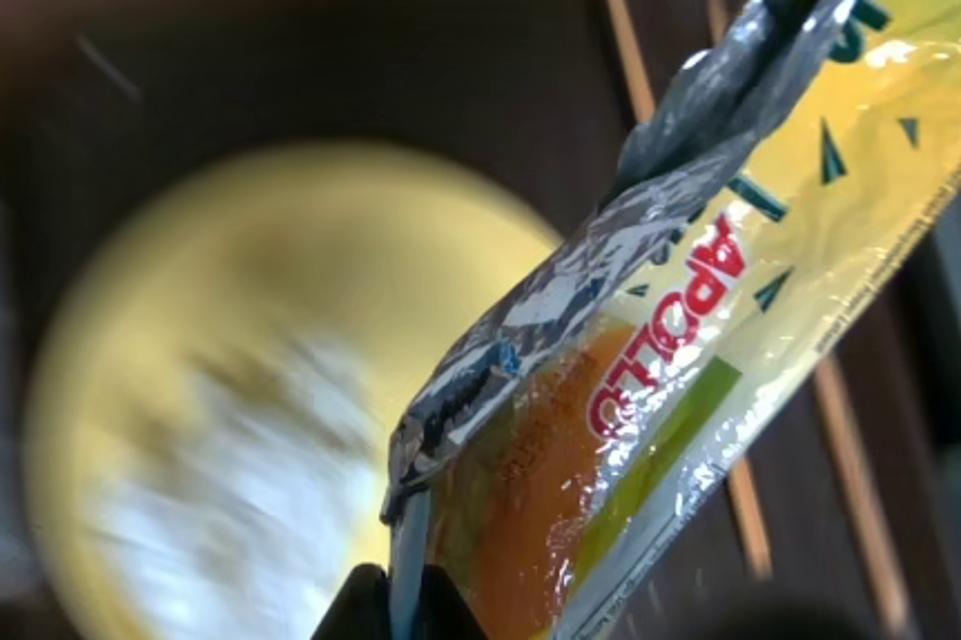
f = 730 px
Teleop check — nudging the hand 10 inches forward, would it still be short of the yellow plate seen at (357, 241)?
No.
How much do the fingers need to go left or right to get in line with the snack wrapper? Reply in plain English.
My estimate is 1 inch right.
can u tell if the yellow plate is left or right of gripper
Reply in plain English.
For the yellow plate, it's left.
